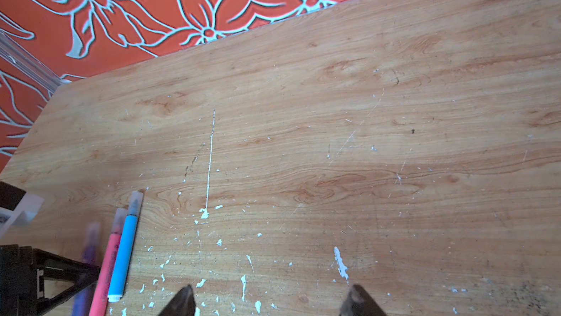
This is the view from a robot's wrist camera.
In pixel coordinates where y counts downward from the top row, which of the translucent pen cap at [120, 214] or the blue pen at [118, 280] has the smaller y value?
the translucent pen cap

Looking at this photo directly, which side of the picture is the translucent pen cap at [120, 214] on, right or left?
left

Does dragging the pink pen at [97, 312] rightward take it away from the middle of the image?
no

